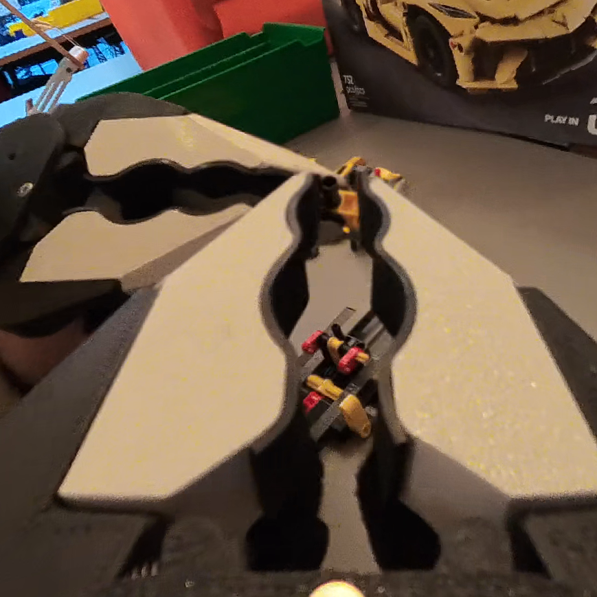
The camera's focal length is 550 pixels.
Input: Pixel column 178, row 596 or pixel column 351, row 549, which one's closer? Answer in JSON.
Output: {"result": "pixel column 178, row 596"}
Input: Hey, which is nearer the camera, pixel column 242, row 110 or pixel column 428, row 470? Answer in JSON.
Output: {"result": "pixel column 428, row 470"}
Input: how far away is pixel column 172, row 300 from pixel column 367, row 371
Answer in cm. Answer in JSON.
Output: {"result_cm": 20.5}
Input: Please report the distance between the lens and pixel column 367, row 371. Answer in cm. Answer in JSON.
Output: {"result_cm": 28.9}
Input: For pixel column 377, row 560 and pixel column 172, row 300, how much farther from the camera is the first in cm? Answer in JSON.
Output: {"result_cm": 13.0}
